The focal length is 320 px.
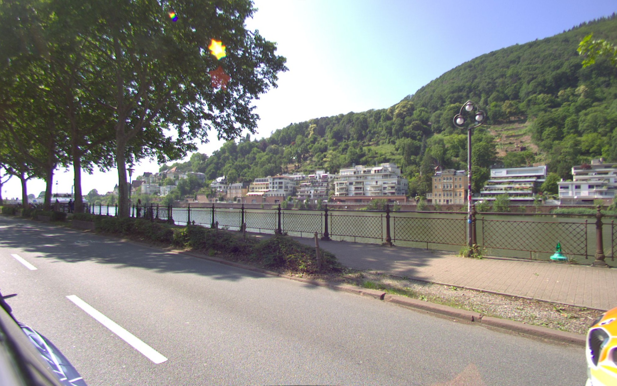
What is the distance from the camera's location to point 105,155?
135ft

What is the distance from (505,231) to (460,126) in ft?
9.27

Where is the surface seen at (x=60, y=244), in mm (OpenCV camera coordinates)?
(-8898, 1866, 11720)

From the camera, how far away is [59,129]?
1450 inches

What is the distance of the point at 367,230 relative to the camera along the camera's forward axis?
10682 millimetres

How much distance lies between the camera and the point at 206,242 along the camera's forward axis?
9.59m

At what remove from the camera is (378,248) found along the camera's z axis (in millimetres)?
9892

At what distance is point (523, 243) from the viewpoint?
788 centimetres

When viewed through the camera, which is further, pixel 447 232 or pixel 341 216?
pixel 341 216

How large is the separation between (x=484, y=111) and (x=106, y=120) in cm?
3017

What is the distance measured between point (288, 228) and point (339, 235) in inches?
106

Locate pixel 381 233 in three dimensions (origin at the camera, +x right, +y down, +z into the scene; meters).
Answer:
(2.50, 1.30, 10.33)

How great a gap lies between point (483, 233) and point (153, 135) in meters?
27.7

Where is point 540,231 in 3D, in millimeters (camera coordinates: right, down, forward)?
(5635, 922, 7626)

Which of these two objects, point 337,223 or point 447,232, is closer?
point 447,232

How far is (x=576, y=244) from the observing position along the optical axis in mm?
7166

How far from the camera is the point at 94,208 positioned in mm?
35301

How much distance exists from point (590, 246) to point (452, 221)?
289cm

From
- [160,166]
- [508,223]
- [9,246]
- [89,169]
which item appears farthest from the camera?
[89,169]

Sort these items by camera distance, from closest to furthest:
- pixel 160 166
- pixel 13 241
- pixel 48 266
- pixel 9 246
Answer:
pixel 48 266 < pixel 9 246 < pixel 13 241 < pixel 160 166

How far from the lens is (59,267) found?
23.6 ft

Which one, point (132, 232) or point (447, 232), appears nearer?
point (447, 232)

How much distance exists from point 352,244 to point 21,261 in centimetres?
901
